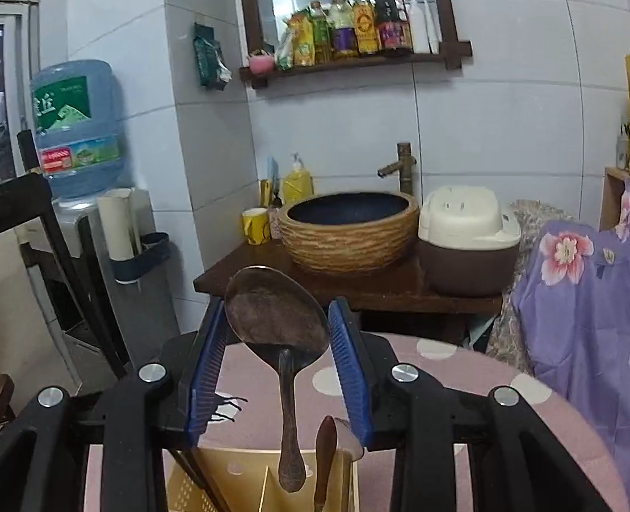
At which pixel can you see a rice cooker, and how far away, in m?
[467, 243], 0.633 m

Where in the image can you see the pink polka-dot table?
(565,435)

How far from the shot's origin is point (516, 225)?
27.09 inches

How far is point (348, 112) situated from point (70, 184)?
87.9 centimetres

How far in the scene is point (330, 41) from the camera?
922 millimetres

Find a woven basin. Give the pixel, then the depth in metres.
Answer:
(348, 229), 0.772 metres

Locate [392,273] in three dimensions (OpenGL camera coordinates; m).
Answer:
(0.191, -0.045, -0.849)

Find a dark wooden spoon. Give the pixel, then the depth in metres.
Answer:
[277, 323], 0.122 metres

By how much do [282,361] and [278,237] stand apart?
104.6 centimetres

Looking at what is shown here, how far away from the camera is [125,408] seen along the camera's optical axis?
6.1cm

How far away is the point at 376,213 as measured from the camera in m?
1.025

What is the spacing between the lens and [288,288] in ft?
0.394

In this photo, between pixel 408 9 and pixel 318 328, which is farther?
pixel 408 9

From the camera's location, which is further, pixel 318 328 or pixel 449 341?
pixel 449 341

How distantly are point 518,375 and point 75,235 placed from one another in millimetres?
970

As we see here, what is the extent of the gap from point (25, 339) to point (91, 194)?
0.544 meters

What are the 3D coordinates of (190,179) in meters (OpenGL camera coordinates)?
(-0.341, 0.207, -0.898)

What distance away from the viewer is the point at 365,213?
104.3 cm

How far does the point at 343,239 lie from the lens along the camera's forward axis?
779 millimetres

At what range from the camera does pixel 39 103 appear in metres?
0.638

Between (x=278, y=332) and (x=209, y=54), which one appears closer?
(x=278, y=332)
